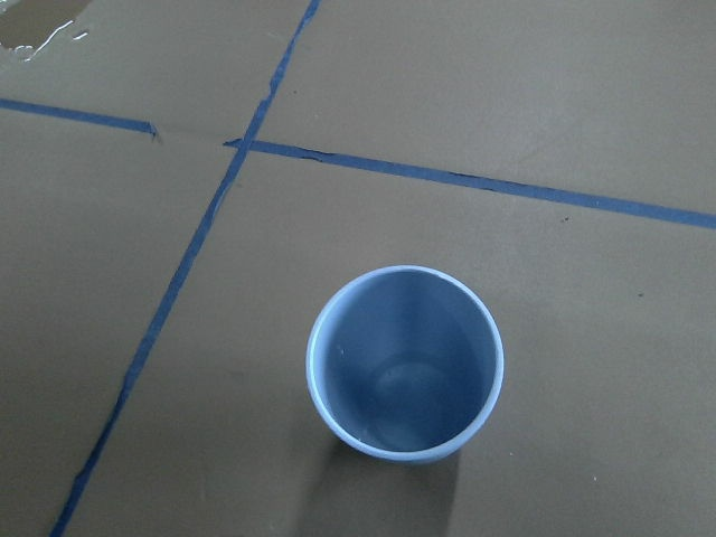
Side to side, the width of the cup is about 7.6 cm.
